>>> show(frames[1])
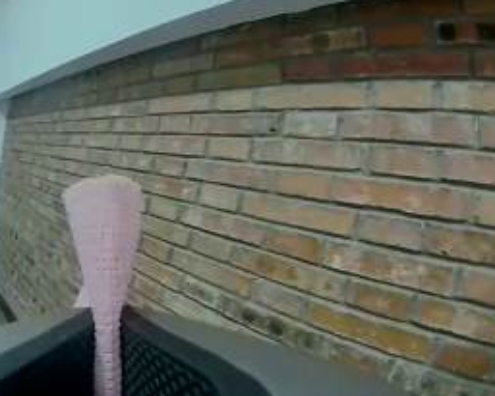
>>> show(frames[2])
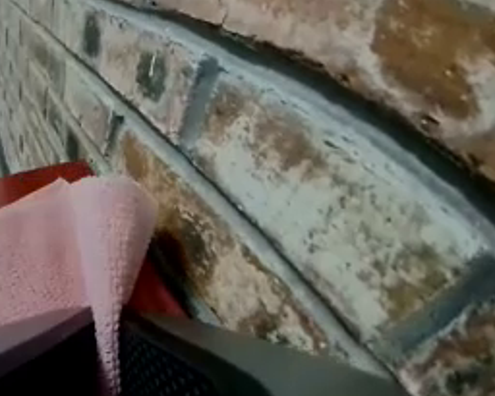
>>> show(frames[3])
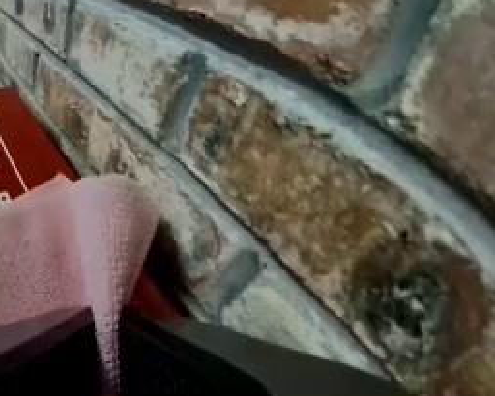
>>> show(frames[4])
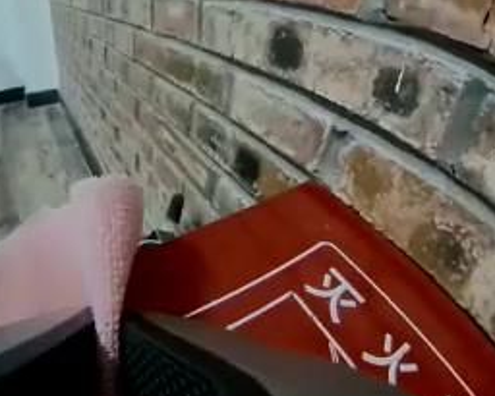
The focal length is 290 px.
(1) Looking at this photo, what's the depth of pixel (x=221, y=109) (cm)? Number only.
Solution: 30.1
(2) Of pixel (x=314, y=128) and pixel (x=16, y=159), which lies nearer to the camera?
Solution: pixel (x=314, y=128)
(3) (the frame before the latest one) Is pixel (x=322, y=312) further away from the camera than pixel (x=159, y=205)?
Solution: No
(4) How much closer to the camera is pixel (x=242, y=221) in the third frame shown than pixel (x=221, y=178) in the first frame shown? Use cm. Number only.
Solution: 59.0
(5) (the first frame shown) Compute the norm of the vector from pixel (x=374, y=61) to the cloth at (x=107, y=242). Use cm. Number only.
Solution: 61.8
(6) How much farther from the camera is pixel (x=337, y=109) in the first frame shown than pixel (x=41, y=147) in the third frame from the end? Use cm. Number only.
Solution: 26.1
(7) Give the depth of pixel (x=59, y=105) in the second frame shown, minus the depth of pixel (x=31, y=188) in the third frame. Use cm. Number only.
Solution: 12.3
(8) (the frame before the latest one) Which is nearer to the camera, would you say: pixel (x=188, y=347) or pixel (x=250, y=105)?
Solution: pixel (x=188, y=347)
